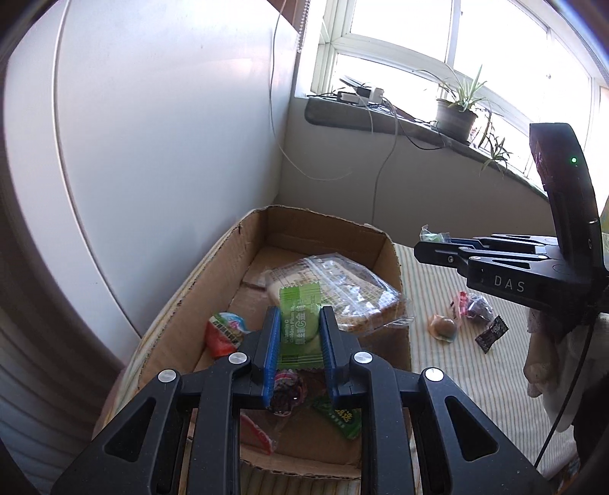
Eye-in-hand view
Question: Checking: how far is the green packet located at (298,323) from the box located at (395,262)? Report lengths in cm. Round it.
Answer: 16

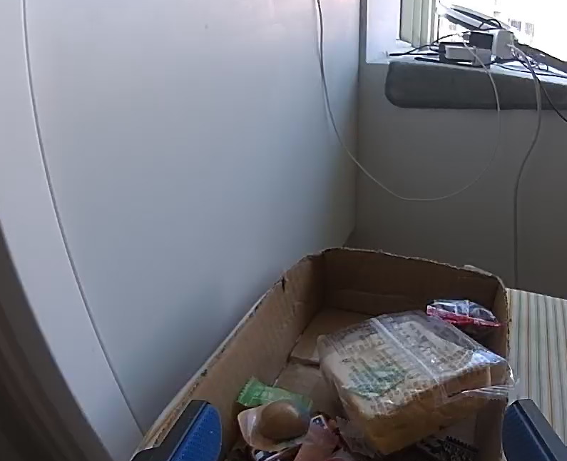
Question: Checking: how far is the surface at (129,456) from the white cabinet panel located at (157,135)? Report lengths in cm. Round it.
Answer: 22

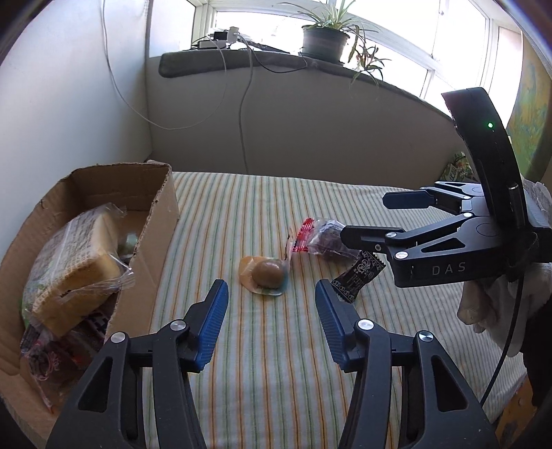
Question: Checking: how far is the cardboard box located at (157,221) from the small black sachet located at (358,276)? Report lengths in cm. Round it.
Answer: 18

